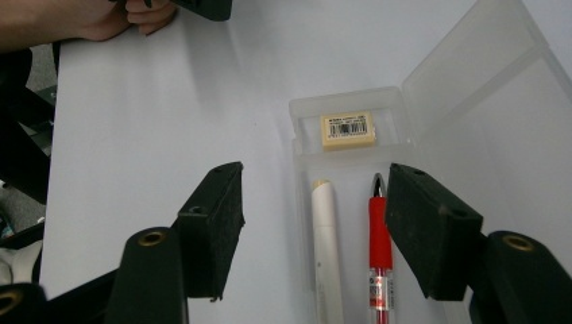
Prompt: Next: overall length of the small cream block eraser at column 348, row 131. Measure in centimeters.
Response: 3.3 cm.

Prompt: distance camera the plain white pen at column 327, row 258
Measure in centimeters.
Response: 15.3 cm.

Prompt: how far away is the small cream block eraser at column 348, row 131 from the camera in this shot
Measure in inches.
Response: 7.2 in.

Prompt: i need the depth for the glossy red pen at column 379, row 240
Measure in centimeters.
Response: 15.5 cm.

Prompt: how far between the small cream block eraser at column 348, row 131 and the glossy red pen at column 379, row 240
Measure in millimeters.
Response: 68 mm.

